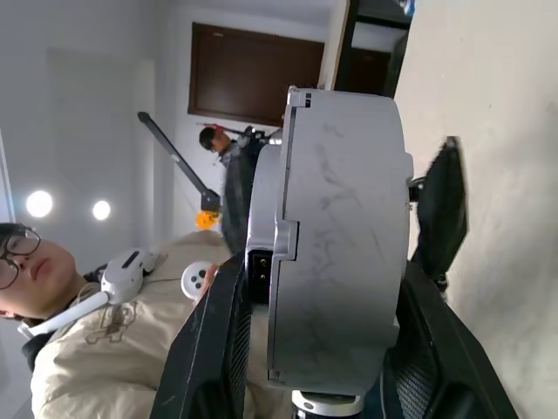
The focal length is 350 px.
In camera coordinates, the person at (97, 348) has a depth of 60 centimeters.
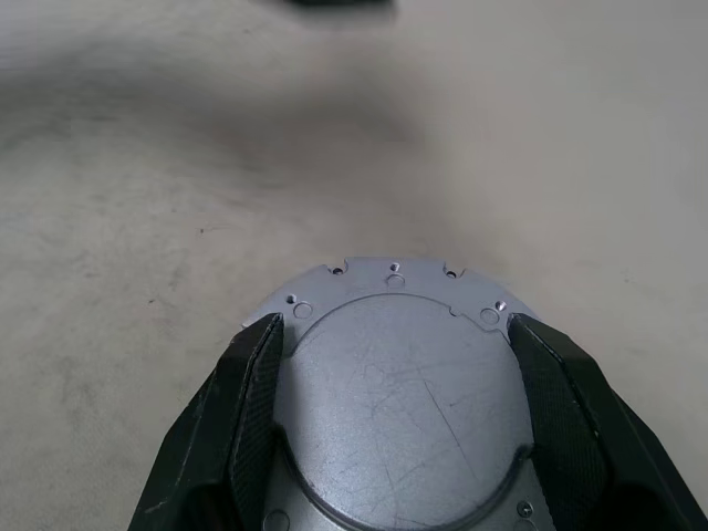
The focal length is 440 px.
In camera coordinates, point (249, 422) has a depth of 7 centimeters.
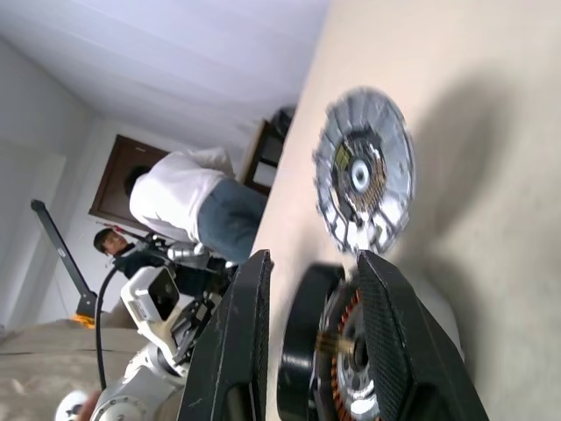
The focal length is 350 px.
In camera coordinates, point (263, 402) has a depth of 7 centimeters.
